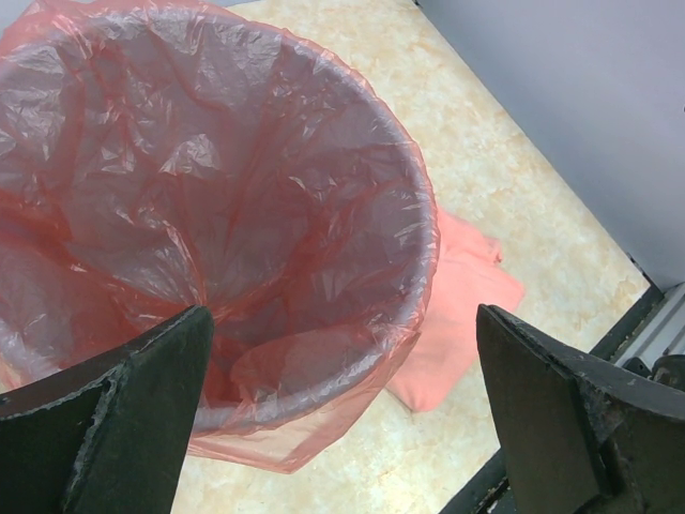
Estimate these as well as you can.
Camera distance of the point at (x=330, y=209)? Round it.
13 inches
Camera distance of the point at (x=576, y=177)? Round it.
33 inches
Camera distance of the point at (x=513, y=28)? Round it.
32 inches
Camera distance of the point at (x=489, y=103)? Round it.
31 inches
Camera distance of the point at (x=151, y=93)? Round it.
12 inches
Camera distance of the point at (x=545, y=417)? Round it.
4 inches
